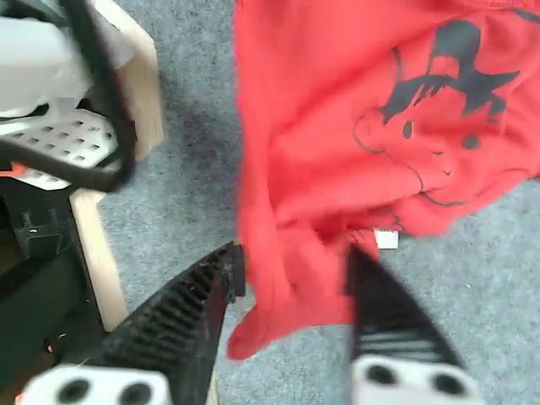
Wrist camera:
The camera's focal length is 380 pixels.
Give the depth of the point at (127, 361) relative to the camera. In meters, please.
It's 0.081m away.
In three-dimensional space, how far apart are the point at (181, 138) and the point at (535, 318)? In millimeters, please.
Roughly 295mm.
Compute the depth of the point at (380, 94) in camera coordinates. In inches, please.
It's 8.5in away.
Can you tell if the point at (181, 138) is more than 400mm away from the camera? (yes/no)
No.
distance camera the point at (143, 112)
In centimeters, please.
23.9cm, roughly.
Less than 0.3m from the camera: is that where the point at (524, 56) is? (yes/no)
Yes.
